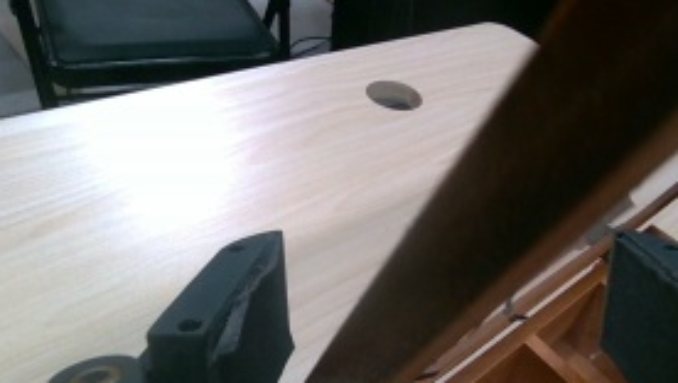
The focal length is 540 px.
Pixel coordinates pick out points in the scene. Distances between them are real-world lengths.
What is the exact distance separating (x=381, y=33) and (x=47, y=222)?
1.321 meters

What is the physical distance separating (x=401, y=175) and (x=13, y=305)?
0.240 meters

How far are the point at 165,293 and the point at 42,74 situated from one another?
2.618 ft

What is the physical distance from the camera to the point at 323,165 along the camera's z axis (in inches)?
14.94

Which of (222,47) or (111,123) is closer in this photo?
(111,123)

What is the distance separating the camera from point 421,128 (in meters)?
0.434

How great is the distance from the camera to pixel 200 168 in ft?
1.186

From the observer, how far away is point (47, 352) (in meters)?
0.248

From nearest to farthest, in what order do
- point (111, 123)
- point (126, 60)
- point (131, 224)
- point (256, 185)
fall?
point (131, 224)
point (256, 185)
point (111, 123)
point (126, 60)

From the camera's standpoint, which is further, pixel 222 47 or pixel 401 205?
pixel 222 47

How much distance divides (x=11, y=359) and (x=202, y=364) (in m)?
0.225

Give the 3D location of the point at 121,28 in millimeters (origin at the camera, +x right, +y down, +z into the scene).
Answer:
(-371, -279, 986)

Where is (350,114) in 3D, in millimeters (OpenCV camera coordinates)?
(10, -61, 435)

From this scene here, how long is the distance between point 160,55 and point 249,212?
722 millimetres

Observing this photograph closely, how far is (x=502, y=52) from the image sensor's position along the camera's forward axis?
0.577 meters

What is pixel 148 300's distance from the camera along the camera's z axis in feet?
0.904

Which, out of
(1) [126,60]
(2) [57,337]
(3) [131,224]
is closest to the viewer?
(2) [57,337]

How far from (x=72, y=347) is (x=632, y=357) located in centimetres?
24.3

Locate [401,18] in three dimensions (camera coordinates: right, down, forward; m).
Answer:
(0.169, -0.455, 1.437)

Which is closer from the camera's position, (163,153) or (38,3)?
(163,153)

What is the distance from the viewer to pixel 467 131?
1.445 ft

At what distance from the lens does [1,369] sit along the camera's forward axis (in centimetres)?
23.9

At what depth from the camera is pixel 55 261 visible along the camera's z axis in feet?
0.947
